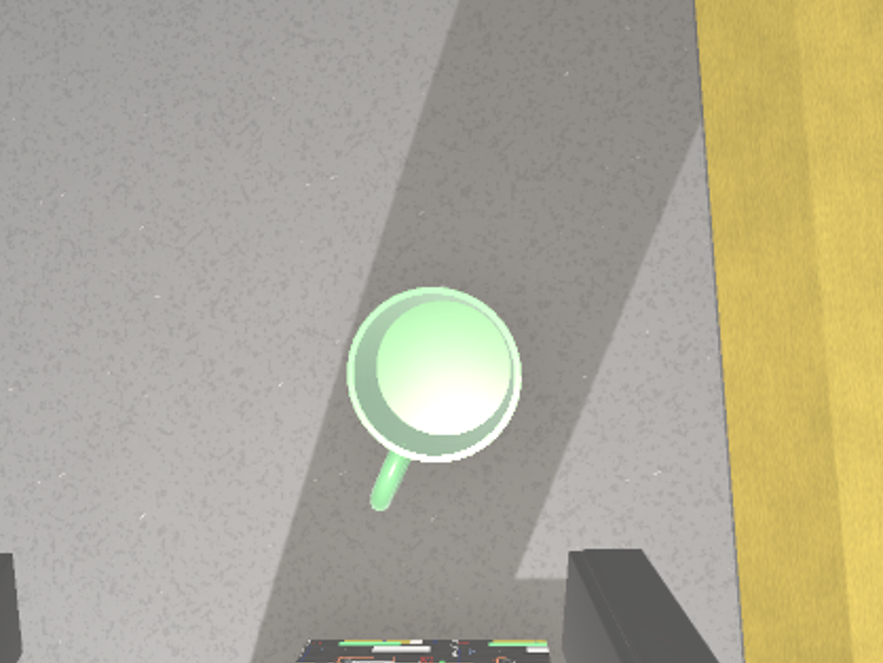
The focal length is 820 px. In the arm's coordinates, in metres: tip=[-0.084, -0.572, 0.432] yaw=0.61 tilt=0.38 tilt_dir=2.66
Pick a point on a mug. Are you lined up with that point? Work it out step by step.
Mug: at (431, 381)
Where the gripper would land: (447, 394)
Error right in the picture ≈ -0.008 m
Error up in the picture ≈ 0.007 m
Picture right, in the arm's axes = (cos(yaw), sin(yaw)) = (cos(0.61), sin(0.61)) = (0.820, 0.573)
Picture up, in the arm's axes = (-sin(yaw), cos(yaw)) = (-0.573, 0.820)
Move = error right × picture right + error up × picture up = -0.008 × (0.820, 0.573) + 0.007 × (-0.573, 0.820) = (-0.011, 0.001) m
Goal = tip + move = (-0.084, -0.572) + (-0.011, 0.001) = (-0.095, -0.571) m
Distance to move = √((-0.011)² + 0.001²) = 0.011 m
Lined up (within 0.02 m)? 0.011 < 0.02, so yes
